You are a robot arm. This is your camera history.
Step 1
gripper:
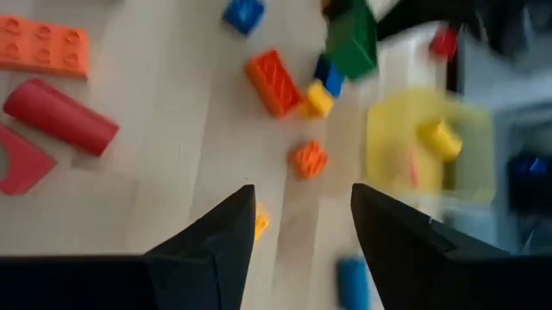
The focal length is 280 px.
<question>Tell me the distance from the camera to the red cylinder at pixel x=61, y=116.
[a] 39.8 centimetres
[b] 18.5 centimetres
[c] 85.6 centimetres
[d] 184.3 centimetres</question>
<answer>[b] 18.5 centimetres</answer>
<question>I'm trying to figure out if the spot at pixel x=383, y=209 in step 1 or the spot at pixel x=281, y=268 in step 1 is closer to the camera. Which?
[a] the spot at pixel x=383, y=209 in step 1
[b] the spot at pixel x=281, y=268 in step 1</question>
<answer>[a] the spot at pixel x=383, y=209 in step 1</answer>
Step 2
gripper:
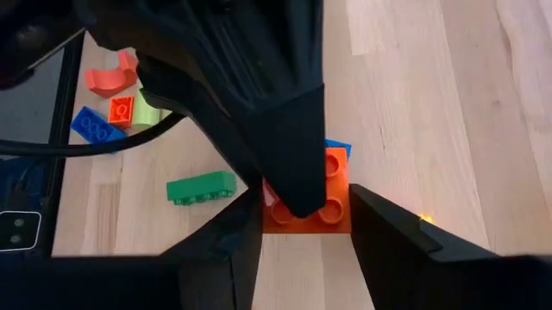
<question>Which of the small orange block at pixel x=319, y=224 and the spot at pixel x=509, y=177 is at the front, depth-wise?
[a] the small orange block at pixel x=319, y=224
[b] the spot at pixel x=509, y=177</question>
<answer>[a] the small orange block at pixel x=319, y=224</answer>
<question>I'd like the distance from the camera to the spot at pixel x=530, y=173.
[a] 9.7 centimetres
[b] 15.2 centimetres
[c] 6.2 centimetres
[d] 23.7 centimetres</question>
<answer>[d] 23.7 centimetres</answer>
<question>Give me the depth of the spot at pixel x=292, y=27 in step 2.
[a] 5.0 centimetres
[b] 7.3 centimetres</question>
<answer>[b] 7.3 centimetres</answer>
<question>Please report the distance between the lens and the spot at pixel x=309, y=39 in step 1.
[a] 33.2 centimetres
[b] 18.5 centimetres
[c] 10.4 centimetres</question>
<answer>[a] 33.2 centimetres</answer>
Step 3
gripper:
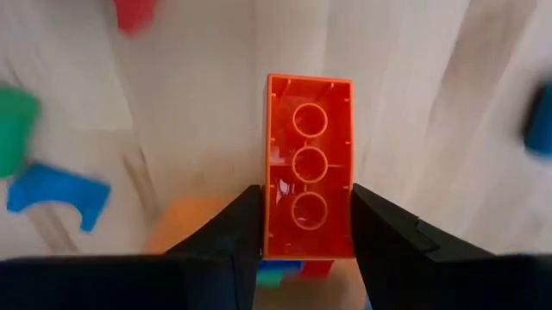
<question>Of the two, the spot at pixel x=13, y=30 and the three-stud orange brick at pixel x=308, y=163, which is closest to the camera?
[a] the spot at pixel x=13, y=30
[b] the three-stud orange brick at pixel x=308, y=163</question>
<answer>[b] the three-stud orange brick at pixel x=308, y=163</answer>
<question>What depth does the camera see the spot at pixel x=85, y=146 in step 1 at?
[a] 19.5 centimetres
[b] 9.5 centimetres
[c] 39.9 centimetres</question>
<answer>[a] 19.5 centimetres</answer>
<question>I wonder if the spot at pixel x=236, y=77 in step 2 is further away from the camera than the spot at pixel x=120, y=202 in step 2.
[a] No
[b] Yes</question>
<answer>[a] No</answer>
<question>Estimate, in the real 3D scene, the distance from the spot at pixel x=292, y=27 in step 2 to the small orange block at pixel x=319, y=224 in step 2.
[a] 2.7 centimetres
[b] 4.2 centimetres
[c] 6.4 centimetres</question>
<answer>[c] 6.4 centimetres</answer>
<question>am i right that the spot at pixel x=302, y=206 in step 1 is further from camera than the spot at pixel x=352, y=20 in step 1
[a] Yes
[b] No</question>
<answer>[a] Yes</answer>
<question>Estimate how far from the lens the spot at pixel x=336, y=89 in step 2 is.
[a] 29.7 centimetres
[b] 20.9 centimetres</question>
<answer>[a] 29.7 centimetres</answer>
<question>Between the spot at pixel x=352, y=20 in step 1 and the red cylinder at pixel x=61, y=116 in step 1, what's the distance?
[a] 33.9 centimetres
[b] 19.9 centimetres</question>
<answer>[b] 19.9 centimetres</answer>
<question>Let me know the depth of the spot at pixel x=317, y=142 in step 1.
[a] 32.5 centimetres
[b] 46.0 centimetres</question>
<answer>[a] 32.5 centimetres</answer>
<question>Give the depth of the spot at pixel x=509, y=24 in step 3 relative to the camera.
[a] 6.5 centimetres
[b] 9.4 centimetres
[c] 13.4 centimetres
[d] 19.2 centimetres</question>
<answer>[d] 19.2 centimetres</answer>
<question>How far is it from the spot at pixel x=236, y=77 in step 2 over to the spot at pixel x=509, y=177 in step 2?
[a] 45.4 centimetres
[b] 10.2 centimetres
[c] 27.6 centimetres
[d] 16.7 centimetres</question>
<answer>[c] 27.6 centimetres</answer>
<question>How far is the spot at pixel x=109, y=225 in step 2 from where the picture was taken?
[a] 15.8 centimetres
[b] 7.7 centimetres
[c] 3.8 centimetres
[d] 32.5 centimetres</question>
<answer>[d] 32.5 centimetres</answer>
